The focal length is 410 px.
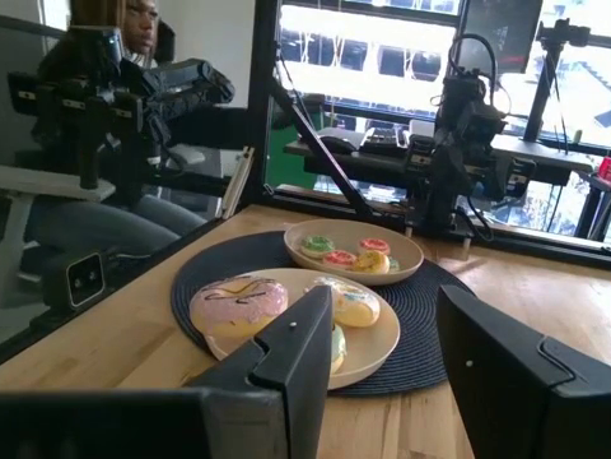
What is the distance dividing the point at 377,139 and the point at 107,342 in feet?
3.275

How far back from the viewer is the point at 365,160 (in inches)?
42.50

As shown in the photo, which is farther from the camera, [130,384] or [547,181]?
[547,181]

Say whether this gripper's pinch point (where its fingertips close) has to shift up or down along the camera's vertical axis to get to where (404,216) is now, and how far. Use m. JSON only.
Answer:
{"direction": "up", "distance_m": 0.045}

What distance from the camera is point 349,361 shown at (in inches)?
14.11

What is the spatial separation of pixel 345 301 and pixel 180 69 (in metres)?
0.703

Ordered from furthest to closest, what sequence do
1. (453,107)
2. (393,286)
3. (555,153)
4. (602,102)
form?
(602,102), (555,153), (453,107), (393,286)

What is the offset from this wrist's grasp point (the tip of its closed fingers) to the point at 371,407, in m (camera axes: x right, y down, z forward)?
(0.031, 0.127, 0.228)

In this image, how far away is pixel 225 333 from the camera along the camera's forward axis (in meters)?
0.340

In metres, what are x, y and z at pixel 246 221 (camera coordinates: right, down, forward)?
(-0.098, -0.014, 0.721)

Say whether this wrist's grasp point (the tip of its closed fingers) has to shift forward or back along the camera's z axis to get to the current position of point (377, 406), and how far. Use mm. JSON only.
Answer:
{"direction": "forward", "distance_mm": 230}

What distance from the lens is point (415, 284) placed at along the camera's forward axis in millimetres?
547

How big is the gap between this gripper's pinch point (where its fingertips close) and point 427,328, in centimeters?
37.3

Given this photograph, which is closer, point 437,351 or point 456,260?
point 437,351

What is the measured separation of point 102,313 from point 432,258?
18.34 inches

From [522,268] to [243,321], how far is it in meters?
0.521

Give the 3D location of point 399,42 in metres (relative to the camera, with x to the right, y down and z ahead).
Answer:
(0.741, -1.471, 3.198)

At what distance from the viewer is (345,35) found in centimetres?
330.6

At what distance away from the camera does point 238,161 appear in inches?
29.70

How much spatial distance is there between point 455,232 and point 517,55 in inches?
22.90

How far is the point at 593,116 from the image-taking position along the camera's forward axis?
9.798 ft

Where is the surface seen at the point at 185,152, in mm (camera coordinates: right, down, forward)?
(-268, -174, 970)

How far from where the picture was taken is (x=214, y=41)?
2.771 m

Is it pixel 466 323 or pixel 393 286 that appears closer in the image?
pixel 466 323

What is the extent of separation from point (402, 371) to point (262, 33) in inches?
24.62

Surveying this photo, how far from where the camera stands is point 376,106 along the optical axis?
3364mm

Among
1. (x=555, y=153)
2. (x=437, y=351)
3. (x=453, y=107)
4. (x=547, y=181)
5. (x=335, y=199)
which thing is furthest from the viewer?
(x=555, y=153)
